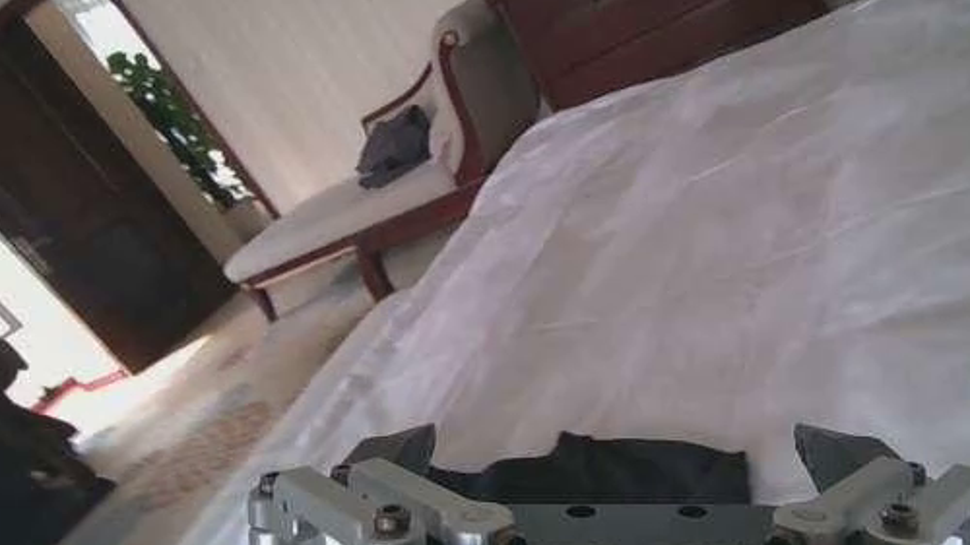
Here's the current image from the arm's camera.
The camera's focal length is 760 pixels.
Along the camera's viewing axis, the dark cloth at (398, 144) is 338.9 cm out.
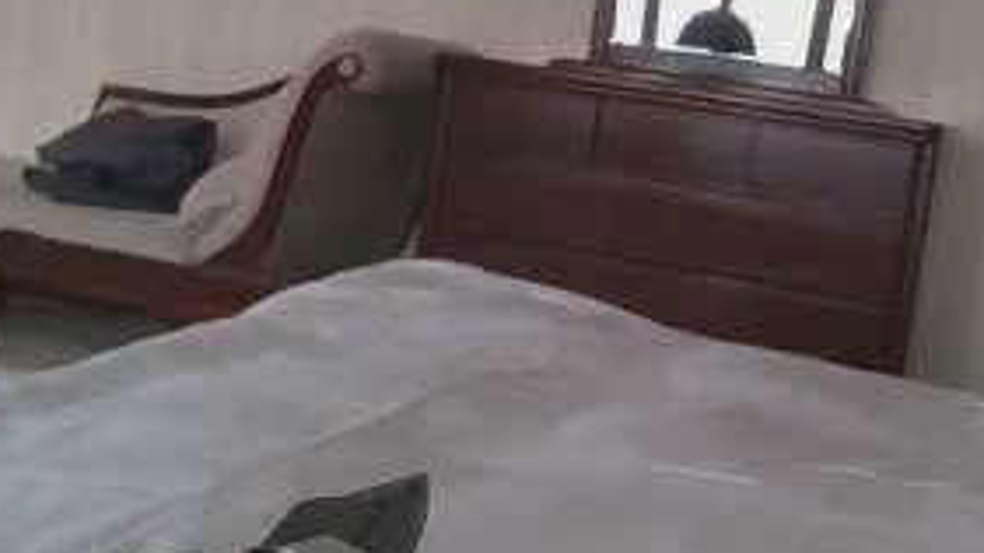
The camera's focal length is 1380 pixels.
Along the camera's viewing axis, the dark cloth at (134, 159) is 328.7 cm out.
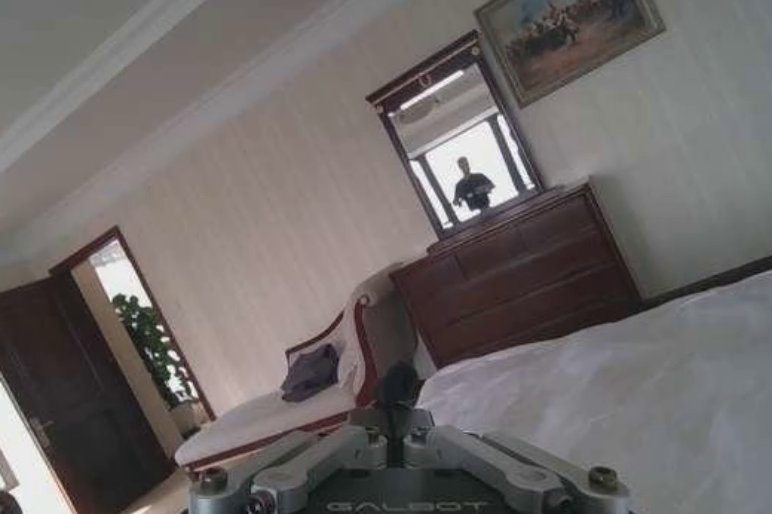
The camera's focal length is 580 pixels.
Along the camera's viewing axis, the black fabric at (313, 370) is 361.1 cm out.
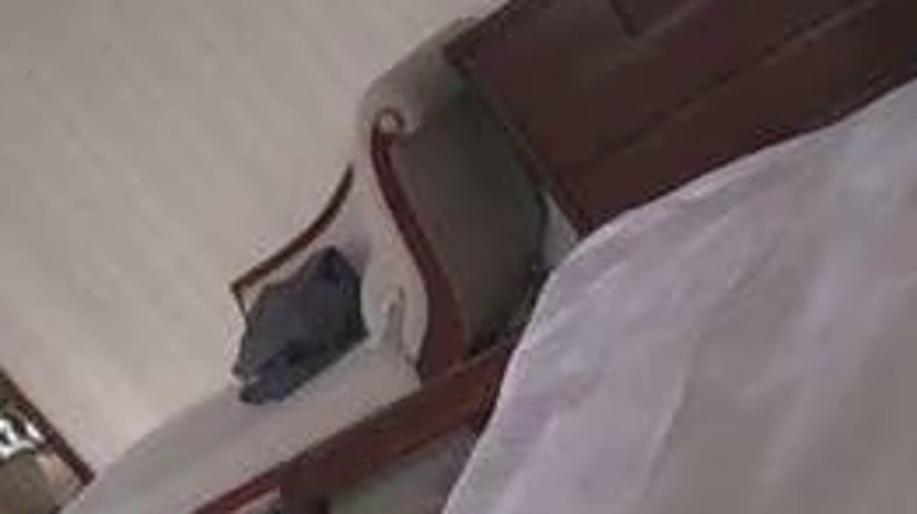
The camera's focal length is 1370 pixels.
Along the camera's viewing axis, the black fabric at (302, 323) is 344.7 cm out.
